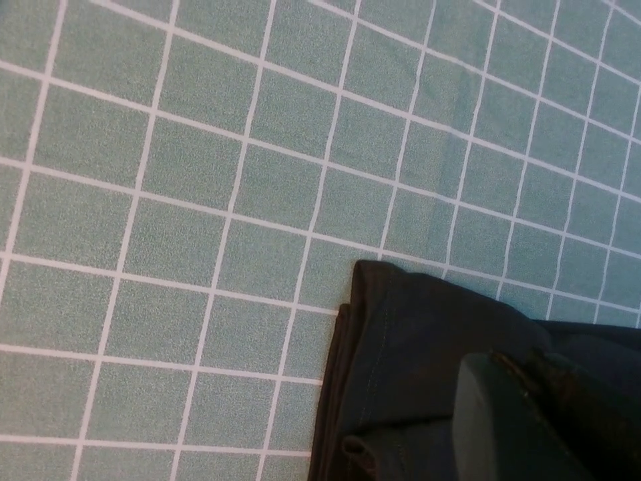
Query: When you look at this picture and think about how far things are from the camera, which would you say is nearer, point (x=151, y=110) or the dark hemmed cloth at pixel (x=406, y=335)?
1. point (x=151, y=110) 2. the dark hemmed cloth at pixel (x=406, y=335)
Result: 1. point (x=151, y=110)
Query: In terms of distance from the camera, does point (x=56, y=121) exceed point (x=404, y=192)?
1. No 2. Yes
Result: 1. No
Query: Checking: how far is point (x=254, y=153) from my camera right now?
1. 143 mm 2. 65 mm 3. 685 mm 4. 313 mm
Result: 4. 313 mm
